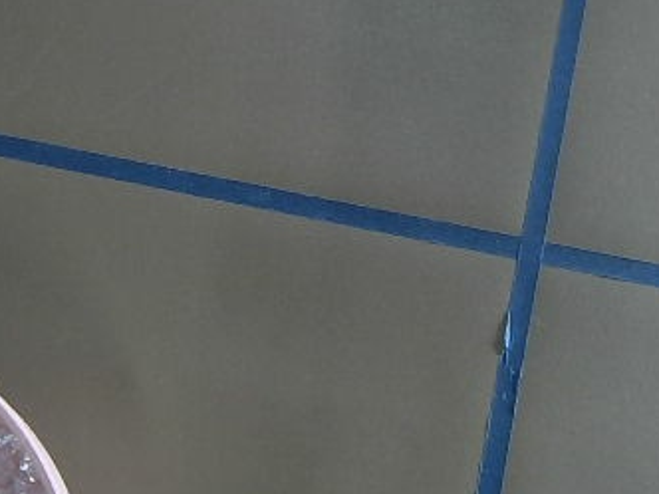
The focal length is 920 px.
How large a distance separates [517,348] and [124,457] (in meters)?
0.172

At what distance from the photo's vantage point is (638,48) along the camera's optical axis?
420 millimetres

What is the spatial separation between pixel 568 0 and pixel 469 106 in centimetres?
7.0

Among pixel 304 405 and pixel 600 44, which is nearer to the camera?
pixel 304 405

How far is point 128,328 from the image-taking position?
1.290ft

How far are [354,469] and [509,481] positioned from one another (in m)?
0.065

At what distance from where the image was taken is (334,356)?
15.37 inches

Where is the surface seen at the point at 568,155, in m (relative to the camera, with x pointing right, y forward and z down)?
(0.107, 0.409, -0.041)

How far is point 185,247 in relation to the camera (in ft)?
1.316

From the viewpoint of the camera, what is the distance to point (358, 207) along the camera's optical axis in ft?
1.327

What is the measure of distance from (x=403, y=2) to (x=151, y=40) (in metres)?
0.117

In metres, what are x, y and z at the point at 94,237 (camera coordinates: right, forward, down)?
(-0.103, 0.402, -0.004)

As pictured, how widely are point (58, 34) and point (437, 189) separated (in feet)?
0.612

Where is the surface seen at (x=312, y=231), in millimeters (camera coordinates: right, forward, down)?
(-7, 402, -7)

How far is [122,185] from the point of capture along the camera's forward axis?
0.407 metres

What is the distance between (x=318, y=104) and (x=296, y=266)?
0.247 feet

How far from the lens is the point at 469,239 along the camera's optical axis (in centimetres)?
40.1

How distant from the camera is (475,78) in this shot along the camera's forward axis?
0.417 meters

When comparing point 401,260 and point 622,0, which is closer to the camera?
point 401,260

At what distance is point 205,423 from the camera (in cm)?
38.4

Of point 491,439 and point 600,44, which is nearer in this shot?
point 491,439
